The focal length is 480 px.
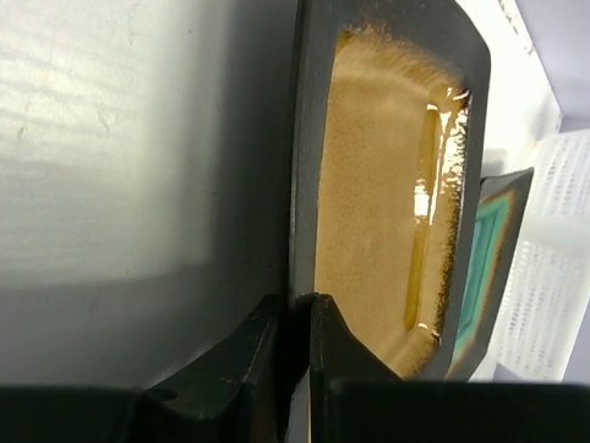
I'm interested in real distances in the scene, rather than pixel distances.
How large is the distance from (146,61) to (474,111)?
0.186 m

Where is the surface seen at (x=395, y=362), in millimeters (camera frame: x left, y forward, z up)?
(-51, 237, -72)

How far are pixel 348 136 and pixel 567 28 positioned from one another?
35.9cm

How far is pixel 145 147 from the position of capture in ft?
0.375

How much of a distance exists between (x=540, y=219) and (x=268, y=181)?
1.557 feet

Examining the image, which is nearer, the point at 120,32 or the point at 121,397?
the point at 121,397

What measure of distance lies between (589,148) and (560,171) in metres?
0.040

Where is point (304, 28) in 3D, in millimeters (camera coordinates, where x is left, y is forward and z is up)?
(-2, 125, 49)

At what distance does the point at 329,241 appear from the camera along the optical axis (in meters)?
0.171

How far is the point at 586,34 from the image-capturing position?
0.421m

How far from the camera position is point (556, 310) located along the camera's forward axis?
0.508 m

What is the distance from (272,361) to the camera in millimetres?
107

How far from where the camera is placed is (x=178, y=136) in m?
0.122

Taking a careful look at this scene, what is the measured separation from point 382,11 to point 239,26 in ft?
0.184

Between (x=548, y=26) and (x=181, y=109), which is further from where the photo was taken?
(x=548, y=26)

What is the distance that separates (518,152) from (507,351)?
0.863 feet

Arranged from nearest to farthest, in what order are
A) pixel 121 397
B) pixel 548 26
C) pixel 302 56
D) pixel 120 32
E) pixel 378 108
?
pixel 121 397
pixel 120 32
pixel 302 56
pixel 378 108
pixel 548 26

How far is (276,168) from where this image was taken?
6.19 inches

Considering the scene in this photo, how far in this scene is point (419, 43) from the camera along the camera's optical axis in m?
0.189

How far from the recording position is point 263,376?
0.300ft

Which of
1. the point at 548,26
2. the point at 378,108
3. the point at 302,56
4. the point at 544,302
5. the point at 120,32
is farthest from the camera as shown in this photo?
the point at 544,302

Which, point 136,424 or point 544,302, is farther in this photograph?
point 544,302

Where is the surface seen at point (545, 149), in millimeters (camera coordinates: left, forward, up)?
(-308, 579, 88)
